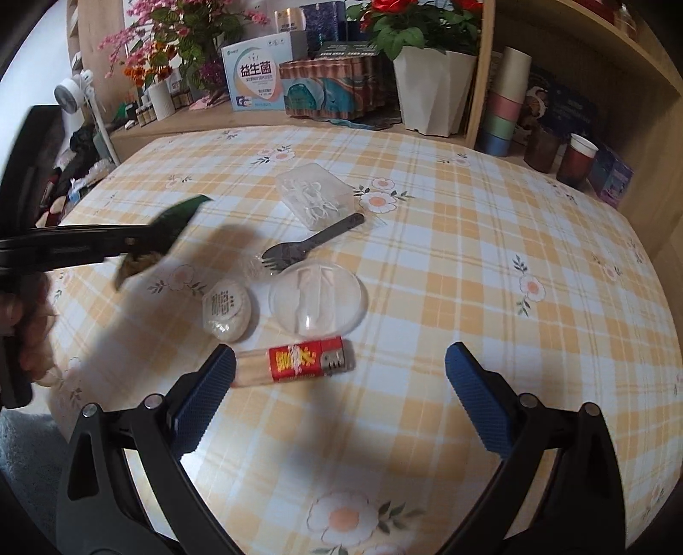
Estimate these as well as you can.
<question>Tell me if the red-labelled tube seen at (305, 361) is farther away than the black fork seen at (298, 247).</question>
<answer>Nope</answer>
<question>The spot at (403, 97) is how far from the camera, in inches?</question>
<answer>17.1 in</answer>
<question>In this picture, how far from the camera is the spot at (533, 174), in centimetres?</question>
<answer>33.7 cm</answer>
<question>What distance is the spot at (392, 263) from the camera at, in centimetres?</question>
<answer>21.5 cm</answer>
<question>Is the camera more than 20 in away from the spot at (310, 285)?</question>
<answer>Nope</answer>
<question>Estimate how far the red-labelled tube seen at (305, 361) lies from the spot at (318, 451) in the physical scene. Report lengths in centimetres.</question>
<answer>5.6 cm</answer>
